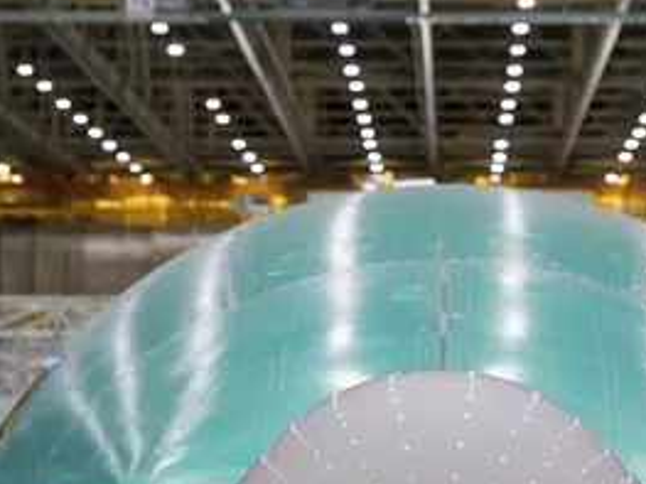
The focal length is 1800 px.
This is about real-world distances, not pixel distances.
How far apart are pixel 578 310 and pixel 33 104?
2037 inches

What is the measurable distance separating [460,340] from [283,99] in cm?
4602

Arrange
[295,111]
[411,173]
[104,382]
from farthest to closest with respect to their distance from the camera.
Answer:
[411,173]
[295,111]
[104,382]

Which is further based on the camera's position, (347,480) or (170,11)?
(170,11)

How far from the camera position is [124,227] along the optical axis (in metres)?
69.0

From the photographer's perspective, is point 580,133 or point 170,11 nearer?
point 170,11

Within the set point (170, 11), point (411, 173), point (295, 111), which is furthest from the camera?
point (411, 173)

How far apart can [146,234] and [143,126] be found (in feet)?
46.6

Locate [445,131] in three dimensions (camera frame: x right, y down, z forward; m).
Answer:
(4.10, -3.70, 60.15)

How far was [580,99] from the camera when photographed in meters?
50.5

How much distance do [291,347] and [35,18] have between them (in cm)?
3190

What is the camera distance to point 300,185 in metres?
65.5

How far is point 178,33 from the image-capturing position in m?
46.5

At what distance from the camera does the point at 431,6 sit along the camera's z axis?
37436mm

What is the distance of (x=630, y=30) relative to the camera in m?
45.2

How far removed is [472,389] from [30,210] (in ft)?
212

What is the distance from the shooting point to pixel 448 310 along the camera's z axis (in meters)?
6.69

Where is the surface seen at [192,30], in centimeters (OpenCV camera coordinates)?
(-335, -546, 4688)

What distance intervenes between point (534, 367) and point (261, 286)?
5.18 ft

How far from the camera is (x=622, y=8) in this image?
37510 mm

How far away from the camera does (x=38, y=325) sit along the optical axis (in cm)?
5514

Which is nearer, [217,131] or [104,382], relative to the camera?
[104,382]

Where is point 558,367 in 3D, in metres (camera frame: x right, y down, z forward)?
(0.83, 0.44, 6.29)
